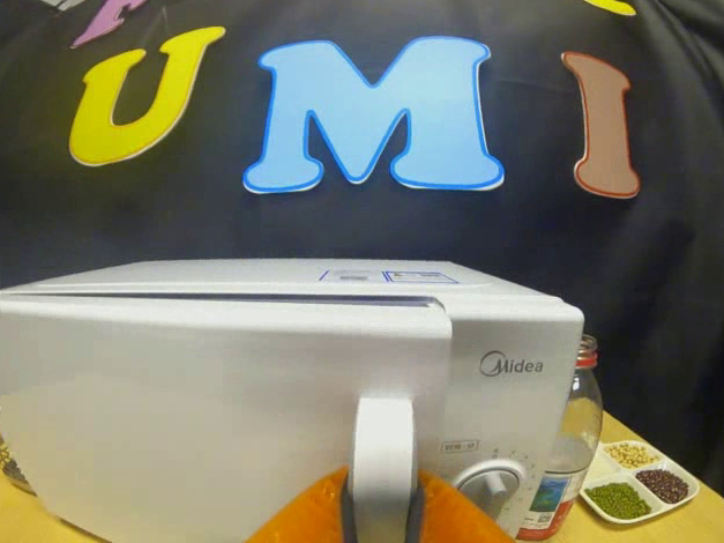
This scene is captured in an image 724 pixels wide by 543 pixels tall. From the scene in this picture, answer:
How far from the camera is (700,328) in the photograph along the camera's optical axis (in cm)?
44.7

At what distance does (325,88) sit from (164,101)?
0.27 metres

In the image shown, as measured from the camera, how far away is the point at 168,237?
1.698ft

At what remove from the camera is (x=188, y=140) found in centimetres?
50.9

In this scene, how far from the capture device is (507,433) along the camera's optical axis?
0.15 m

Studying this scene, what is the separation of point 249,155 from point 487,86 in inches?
14.17

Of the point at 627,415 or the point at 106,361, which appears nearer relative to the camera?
the point at 106,361

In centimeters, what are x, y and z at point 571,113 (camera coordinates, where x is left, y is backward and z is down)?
(-30.9, -47.0, -29.3)

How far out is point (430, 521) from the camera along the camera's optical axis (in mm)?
87

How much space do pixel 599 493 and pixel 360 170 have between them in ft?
1.70

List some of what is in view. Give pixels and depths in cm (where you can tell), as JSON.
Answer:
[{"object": "clear bottle", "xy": [569, 439]}, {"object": "round dial", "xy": [492, 483], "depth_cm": 14.7}, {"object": "white microwave", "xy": [209, 406], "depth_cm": 13.2}]

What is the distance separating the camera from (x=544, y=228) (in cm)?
48.2

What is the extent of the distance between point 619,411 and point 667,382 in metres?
0.11

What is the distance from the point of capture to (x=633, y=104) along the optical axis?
465mm

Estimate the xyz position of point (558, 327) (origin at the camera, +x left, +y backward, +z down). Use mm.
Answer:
(-85, -147, 25)

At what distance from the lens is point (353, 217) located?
0.50 m

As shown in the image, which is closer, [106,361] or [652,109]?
[106,361]
